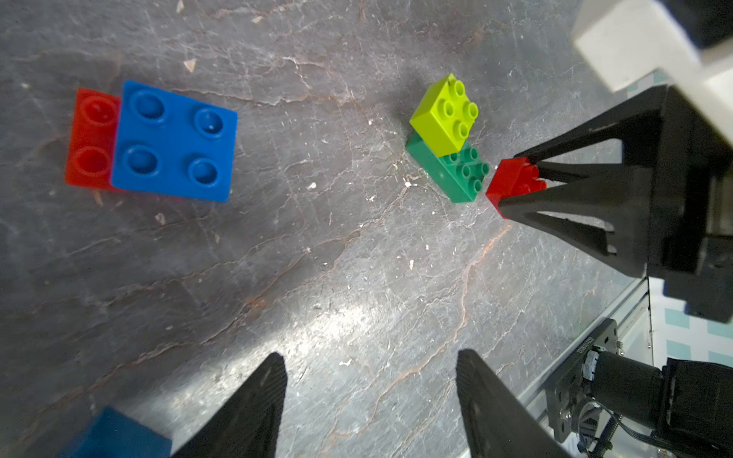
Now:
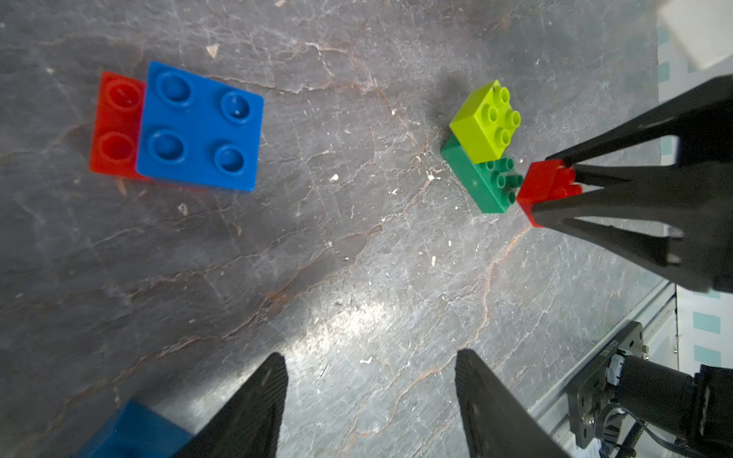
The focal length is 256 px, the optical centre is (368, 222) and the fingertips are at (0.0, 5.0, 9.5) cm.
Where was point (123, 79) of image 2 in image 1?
[99, 95]
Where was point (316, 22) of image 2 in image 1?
[293, 37]
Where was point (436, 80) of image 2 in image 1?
[412, 91]
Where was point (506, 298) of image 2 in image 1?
[484, 298]
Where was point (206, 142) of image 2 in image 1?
[180, 156]
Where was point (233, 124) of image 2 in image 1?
[207, 138]
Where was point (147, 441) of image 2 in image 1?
[124, 447]
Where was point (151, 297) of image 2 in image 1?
[128, 305]
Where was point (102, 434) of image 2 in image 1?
[78, 442]
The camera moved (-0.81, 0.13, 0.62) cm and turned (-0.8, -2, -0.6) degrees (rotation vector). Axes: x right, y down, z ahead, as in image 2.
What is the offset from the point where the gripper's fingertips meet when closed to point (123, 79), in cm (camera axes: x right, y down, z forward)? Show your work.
Match in image 1: (99, 95)
Lens distortion: small
Corrected for the turn = (99, 95) rotated by (0.8, 2, 0.6) degrees = (117, 92)
Disparity in y = 92 - 79 = 13 px
Pixels from centre = 92 - 222 = -130 px
Depth = (focal length · move down - pixels from centre · move ahead) / disparity = (256 · 0.13 - (-130) · 0.62) / 13 = (33.28 - (-80.6)) / 13 = 113.88 / 13 = 8.8 cm
Right of the camera ≈ -8.5 cm
Down from the camera ≈ -4.6 cm
Offset = (right, down, depth) - fingertips = (-8.5, -4.6, 8.8) - (0.0, 5.0, 9.5) = (-8.5, -9.6, -0.7) cm
Between the fingers? no
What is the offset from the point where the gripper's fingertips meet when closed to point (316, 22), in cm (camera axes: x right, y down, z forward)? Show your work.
Match in image 1: (293, 37)
Lens distortion: small
Corrected for the turn = (293, 37) rotated by (0.8, 2, 0.6) degrees = (304, 33)
Disparity in x = 304 - 316 = -12 px
Pixels from centre = 304 - 368 = -64 px
Depth = (focal length · move right - pixels from centre · move ahead) / disparity = (256 · (-0.81) - (-64) · 0.62) / (-12) = (-207.36 - (-39.68)) / (-12) = -167.68 / (-12) = 14.0 cm
Right of the camera ≈ -2.8 cm
Down from the camera ≈ -10.3 cm
Offset = (right, down, depth) - fingertips = (-2.8, -10.3, 14.0) - (0.0, 5.0, 9.5) = (-2.8, -15.3, 4.5) cm
Between the fingers? no
